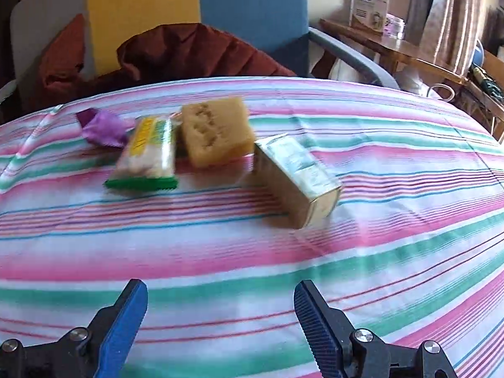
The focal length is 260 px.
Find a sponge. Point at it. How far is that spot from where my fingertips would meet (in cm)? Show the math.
Where the fingertips would meet: at (222, 285), depth ≈ 12.9 cm
Sponge: at (218, 135), depth ≈ 19.9 cm
Ahead = object depth - fingertip depth = 19.9 - 12.9 = 7.0 cm
Right of the fingertips ≈ -0.3 cm
Down from the fingertips ≈ -10.1 cm
Distance = √(ahead² + right² + down²) = √(7.0² + (-0.3)² + (-10.1)²) = 12.3 cm
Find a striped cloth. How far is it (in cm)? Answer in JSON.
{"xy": [438, 240], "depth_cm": 15.7}
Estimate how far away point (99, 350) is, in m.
0.065
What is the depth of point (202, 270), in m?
0.153
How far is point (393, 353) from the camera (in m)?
0.062
